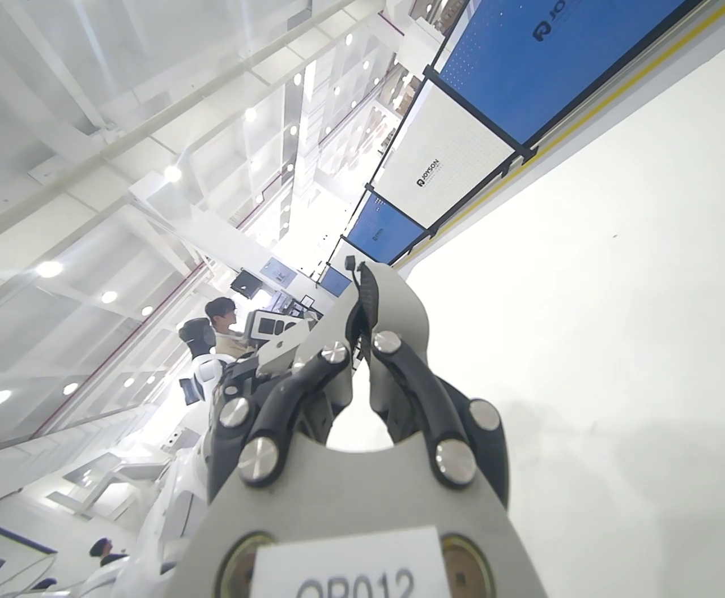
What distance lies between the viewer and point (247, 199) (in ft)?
18.440

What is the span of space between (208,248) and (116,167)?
1538 mm

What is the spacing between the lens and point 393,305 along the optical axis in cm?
10.5

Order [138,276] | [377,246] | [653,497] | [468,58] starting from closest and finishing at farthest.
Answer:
[653,497] → [468,58] → [377,246] → [138,276]

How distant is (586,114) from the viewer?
167.9cm

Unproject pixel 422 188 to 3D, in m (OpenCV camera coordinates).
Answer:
(0.629, -1.069, 2.849)

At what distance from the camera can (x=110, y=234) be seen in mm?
3963

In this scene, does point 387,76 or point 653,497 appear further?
point 387,76

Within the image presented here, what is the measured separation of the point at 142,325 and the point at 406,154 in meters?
6.053

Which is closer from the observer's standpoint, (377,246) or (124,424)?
(377,246)

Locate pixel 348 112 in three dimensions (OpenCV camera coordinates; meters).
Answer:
(-0.441, -4.194, 6.204)

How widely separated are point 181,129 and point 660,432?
5.627 m

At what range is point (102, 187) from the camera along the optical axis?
11.127 ft

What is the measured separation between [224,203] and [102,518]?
5977mm

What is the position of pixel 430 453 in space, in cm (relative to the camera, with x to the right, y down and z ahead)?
(1.6, 4.1, 6.1)

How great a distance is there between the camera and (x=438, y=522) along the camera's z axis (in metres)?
0.052

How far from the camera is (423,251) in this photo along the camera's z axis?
3.260m

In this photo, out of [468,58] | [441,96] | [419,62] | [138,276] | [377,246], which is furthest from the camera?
[419,62]

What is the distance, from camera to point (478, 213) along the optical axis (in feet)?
7.719

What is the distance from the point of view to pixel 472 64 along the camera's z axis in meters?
1.820

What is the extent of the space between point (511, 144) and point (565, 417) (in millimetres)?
2532

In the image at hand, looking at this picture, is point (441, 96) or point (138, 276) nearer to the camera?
point (441, 96)

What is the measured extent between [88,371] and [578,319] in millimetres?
7416
